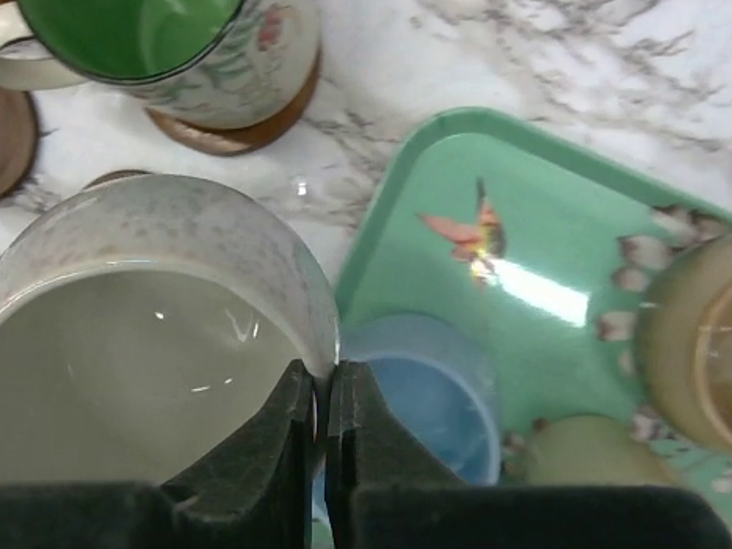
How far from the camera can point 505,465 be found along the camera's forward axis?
1.127 ft

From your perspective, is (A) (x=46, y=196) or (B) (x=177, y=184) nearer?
(B) (x=177, y=184)

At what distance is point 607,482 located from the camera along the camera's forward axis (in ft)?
0.866

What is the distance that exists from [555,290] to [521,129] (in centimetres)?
8.8

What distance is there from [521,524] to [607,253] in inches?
12.71

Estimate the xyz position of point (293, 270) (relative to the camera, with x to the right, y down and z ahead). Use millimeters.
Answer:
(-17, -1, 143)

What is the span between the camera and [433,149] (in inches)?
13.32

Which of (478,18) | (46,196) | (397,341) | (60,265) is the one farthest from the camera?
(46,196)

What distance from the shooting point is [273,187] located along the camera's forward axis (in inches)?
13.94

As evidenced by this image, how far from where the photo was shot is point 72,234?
0.423ft

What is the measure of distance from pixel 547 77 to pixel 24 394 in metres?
0.291

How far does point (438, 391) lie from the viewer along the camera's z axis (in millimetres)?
341

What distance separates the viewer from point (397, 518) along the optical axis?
3.3 cm

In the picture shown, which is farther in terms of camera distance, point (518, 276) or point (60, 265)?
point (518, 276)

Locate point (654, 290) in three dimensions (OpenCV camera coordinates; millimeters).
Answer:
(135, 8, 290)

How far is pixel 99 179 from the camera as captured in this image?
36.0 centimetres

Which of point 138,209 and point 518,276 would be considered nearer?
point 138,209

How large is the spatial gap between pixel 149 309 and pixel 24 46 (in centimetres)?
27.6

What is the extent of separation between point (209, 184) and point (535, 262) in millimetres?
225

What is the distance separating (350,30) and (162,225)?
0.814ft

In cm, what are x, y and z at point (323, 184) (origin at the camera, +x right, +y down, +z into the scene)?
(-2.4, -5.1, 35.1)

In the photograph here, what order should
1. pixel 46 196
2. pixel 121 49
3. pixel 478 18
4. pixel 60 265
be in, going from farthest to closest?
pixel 46 196 > pixel 478 18 > pixel 121 49 > pixel 60 265

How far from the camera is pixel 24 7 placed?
0.238 metres
